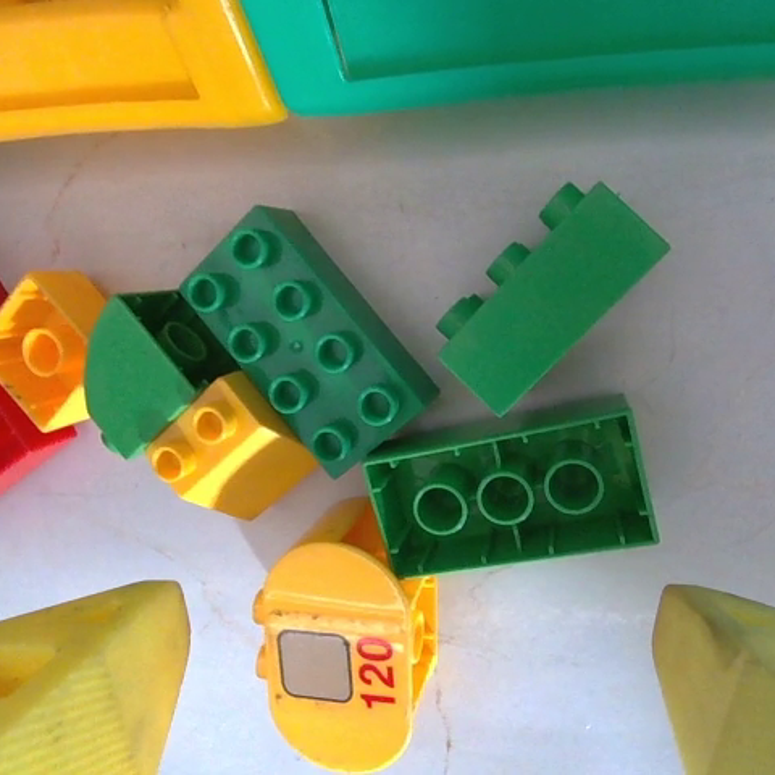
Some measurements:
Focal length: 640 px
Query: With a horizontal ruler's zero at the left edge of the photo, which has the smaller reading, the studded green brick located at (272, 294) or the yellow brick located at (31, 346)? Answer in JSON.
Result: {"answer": "the yellow brick"}
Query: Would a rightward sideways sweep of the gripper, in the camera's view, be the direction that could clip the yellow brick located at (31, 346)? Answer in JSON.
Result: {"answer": "no"}
